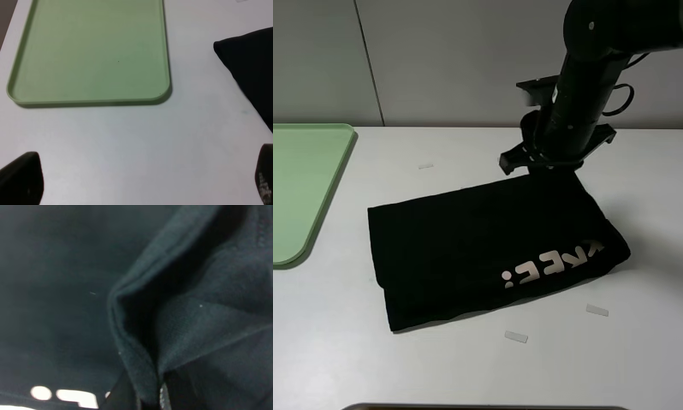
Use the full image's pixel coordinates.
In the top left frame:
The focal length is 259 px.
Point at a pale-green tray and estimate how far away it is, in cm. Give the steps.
Location: (166, 63)
Endpoints: (16, 53), (167, 53)
Size in the image = 167 - 16 = 151 px
Actual size: about 26.8 cm
Distance = focal length * actual size / size in the image = 259 * 26.8 / 151 = 46.0 cm
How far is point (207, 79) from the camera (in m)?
0.429
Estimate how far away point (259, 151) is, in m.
0.363
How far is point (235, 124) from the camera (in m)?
0.385
